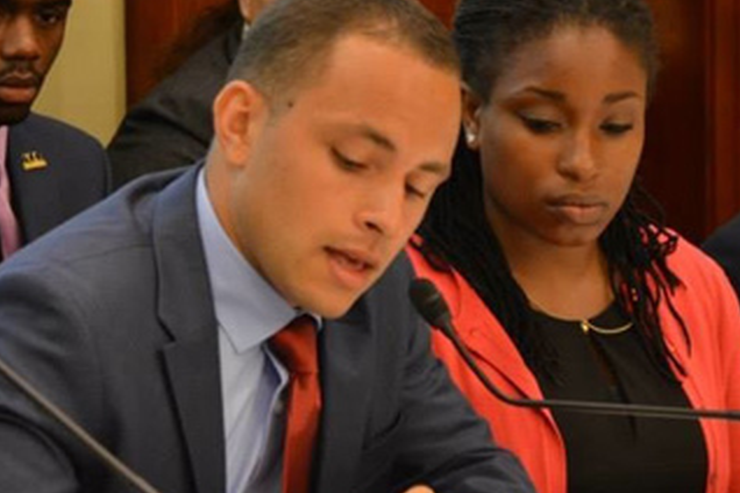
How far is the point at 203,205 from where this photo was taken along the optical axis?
14.2 feet

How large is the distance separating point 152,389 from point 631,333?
1.50m

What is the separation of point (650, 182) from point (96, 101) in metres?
2.16

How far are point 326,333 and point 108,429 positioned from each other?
41cm

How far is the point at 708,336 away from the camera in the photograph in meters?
5.65

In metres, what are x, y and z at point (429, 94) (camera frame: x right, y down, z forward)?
(0.06, -0.15, 4.16)

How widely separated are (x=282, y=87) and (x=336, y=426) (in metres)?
0.38

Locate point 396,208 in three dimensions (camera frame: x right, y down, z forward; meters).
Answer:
(0.03, -0.04, 4.13)

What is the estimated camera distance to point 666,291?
5.64m

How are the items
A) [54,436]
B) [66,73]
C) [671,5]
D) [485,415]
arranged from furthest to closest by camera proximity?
[671,5] > [66,73] > [485,415] > [54,436]

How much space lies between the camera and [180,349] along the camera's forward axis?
13.6ft

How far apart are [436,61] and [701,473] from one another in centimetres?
129

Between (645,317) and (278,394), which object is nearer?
(278,394)

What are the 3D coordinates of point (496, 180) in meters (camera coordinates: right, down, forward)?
(0.16, -0.09, 5.43)

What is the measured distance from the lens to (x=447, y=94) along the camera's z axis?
13.8 ft

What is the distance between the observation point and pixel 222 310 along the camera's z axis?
14.0 feet

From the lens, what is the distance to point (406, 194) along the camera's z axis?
4.19m

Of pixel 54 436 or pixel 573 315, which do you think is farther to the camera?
pixel 573 315

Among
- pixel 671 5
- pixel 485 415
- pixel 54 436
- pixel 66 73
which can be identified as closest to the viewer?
pixel 54 436

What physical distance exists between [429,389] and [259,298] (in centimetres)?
46

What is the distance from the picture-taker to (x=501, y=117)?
5395 mm

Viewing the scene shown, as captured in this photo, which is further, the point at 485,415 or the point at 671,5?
the point at 671,5

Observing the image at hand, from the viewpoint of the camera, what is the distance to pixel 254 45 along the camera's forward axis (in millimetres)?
4309
